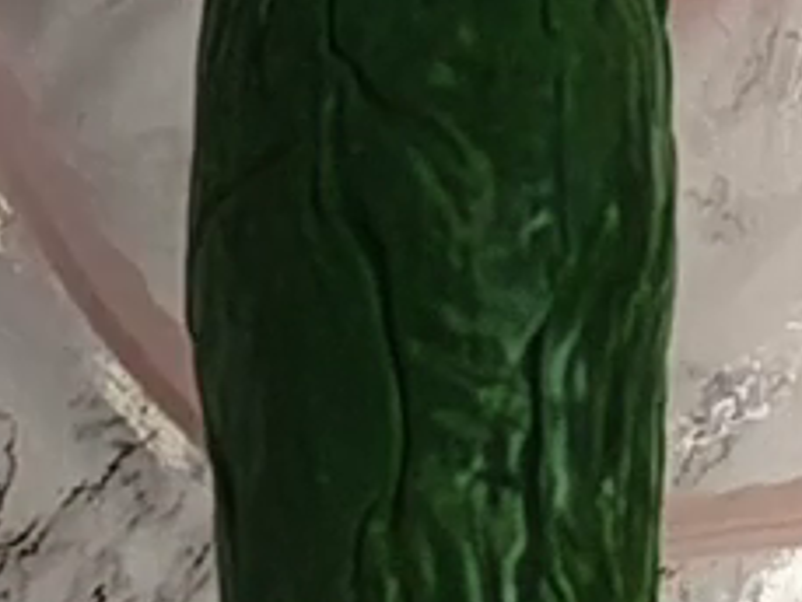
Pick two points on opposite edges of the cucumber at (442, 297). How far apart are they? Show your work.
Real span ~ 2.9 cm
Opposite edges: (190, 297), (670, 297)
Apparent span = 670 - 190 = 480 px
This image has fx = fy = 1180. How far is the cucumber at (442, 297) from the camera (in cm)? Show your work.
Distance = focal length * real span / apparent span = 1180 * 2.9 / 480 = 7.1 cm
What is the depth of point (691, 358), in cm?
24.6
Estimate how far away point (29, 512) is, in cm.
20.6
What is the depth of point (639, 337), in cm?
6.9
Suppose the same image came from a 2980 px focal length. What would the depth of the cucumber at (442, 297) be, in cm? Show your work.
Distance = focal length * real span / apparent span = 2980 * 2.9 / 480 = 18.0 cm
